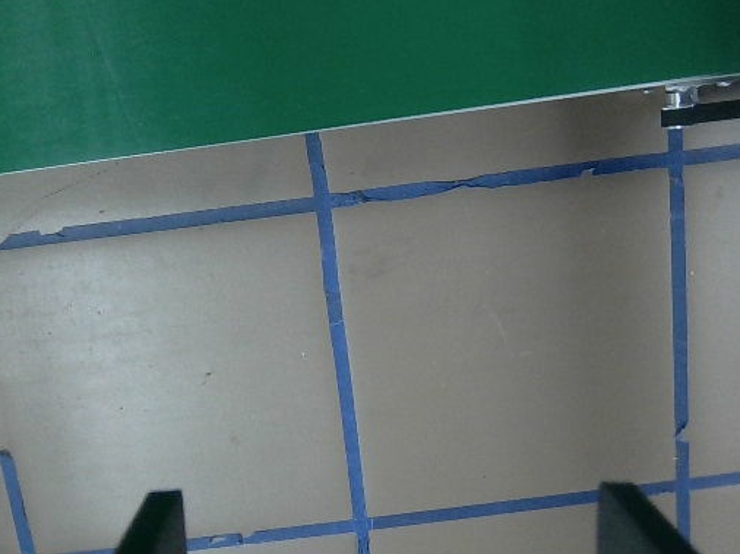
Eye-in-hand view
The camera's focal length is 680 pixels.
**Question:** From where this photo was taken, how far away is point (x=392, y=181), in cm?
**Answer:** roughly 45.3 centimetres

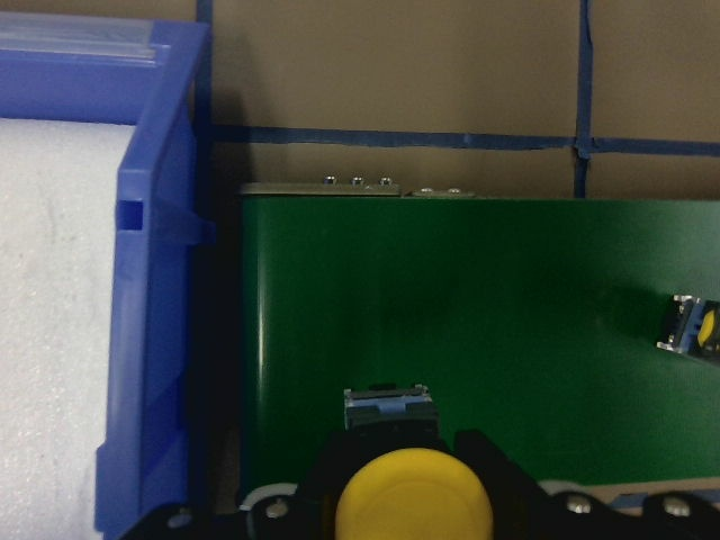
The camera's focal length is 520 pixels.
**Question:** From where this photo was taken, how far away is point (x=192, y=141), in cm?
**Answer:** roughly 30.6 centimetres

